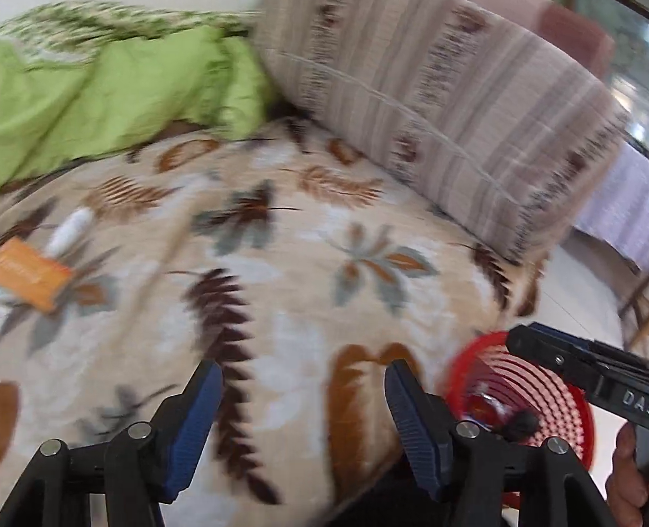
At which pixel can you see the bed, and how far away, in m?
[253,257], 0.356 m

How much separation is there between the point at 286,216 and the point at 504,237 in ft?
1.037

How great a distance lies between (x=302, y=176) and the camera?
53.2 centimetres

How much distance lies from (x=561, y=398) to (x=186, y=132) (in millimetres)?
822

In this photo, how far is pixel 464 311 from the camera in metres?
0.359

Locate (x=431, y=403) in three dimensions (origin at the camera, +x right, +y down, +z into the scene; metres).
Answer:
(0.033, 0.042, 0.088)

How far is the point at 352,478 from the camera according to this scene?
212 millimetres

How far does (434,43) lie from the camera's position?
40.9 centimetres

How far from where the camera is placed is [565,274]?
134.3cm

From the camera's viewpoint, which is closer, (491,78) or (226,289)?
(226,289)

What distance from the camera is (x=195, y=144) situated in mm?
589

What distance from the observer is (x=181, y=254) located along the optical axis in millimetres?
341

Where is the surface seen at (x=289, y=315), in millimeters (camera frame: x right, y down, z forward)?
(-32, 48, 297)

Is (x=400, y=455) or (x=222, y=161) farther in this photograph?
(x=222, y=161)

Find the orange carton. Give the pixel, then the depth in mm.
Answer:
[31, 273], 225 mm

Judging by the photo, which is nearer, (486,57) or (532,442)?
(532,442)

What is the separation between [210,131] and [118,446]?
0.702 meters

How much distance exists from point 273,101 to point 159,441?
77.5 centimetres

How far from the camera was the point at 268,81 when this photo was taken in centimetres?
66.1
